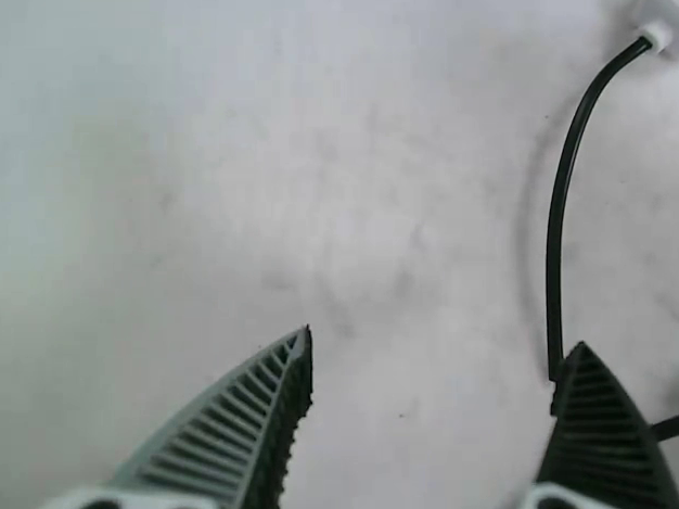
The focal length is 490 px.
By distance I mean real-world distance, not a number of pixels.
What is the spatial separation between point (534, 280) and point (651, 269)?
0.111ft

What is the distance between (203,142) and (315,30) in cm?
5.5

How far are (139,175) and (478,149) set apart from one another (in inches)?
4.54

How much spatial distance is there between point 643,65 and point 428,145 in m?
0.07

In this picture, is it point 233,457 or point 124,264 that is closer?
point 233,457

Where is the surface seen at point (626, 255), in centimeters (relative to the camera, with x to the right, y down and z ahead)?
(8.6, 0.0, 15.1)

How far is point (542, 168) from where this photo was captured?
158 millimetres

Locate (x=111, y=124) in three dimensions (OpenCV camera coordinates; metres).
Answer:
(-0.081, -0.046, 0.173)

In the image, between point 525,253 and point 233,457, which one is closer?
point 233,457

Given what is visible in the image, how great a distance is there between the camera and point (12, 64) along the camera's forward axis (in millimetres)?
179

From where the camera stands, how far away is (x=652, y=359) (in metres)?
0.15

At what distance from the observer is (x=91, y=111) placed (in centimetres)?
17.4

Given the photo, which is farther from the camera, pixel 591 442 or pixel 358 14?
pixel 358 14

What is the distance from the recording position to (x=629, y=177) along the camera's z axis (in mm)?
152

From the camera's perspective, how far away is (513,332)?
0.15 meters

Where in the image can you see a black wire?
(556, 211)

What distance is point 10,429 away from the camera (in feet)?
0.54

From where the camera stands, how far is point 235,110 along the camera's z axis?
17.0 centimetres
